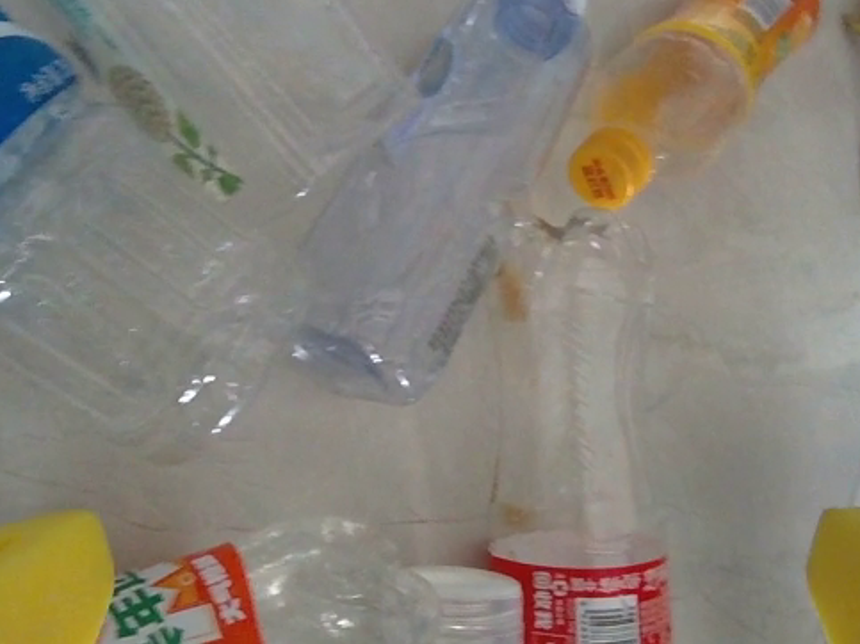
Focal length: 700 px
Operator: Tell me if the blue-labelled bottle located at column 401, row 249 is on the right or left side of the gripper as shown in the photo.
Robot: left
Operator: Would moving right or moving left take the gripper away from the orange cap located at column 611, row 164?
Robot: left
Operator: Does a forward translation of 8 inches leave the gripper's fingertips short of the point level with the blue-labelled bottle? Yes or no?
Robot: No.
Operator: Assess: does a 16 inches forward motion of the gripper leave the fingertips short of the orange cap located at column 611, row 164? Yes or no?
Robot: No.
